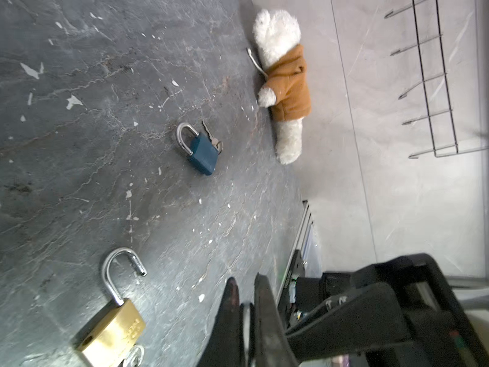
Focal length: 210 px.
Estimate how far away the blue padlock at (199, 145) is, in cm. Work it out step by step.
Physical span ~ 3.4 cm
Edge pixels: (187, 155), (209, 138)
Span in pixels = sqrt((209 - 187)**2 + (155 - 138)**2) = 28 px
Distance = focal length * physical span / span in pixels = 210 * 3.4 / 28 = 25.5 cm
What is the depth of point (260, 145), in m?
0.428
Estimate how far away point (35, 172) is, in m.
0.123
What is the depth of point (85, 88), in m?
0.154
